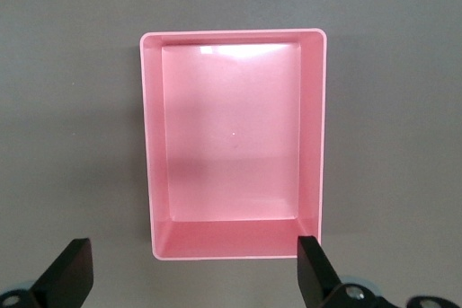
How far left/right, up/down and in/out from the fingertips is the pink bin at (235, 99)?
Right: 0.042m / up: 0.041m / forward: 0.397m.
